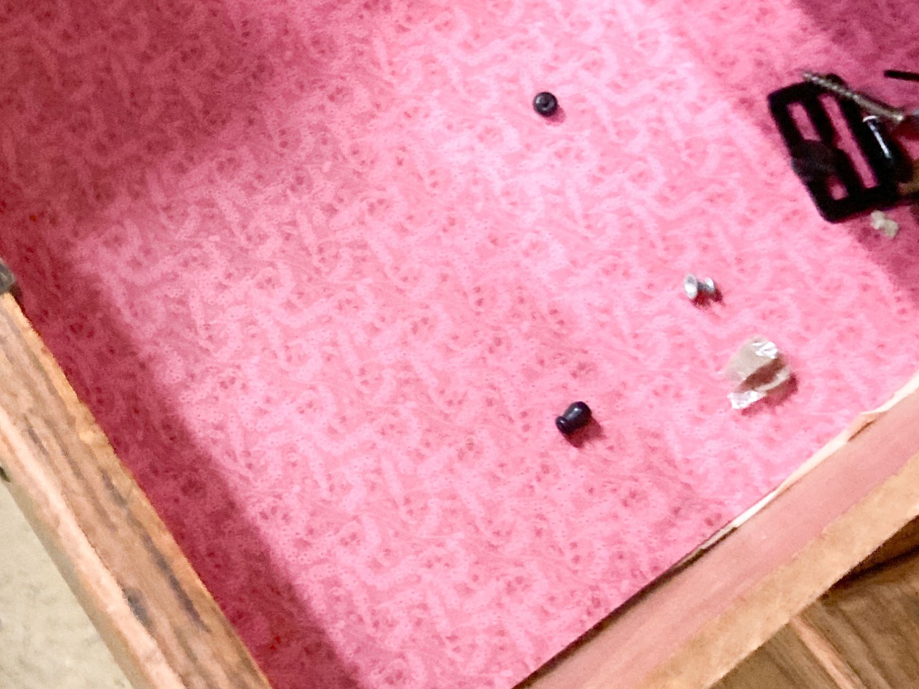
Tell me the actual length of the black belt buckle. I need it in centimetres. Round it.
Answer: 5cm
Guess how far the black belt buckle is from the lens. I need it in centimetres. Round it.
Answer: 67cm
